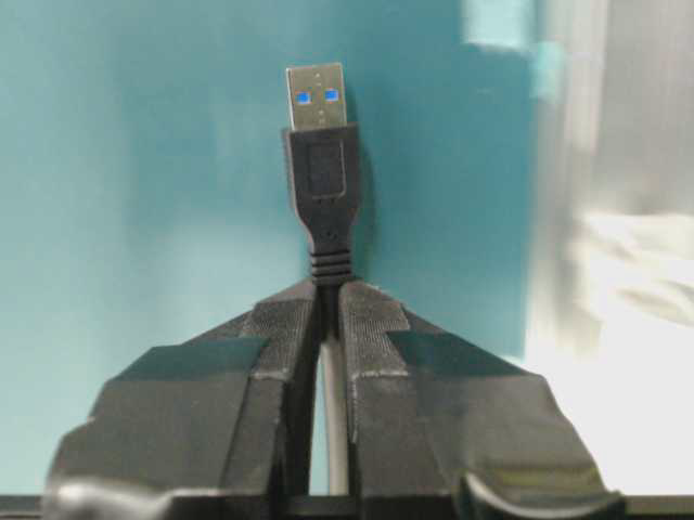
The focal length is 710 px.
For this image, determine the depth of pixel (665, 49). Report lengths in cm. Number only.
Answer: 13.3
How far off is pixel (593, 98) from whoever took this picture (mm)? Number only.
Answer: 138
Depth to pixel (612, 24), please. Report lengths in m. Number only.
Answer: 0.134
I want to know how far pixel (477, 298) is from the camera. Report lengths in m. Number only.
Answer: 0.179
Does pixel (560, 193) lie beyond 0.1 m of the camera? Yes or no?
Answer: yes
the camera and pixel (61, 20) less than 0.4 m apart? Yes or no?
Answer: yes
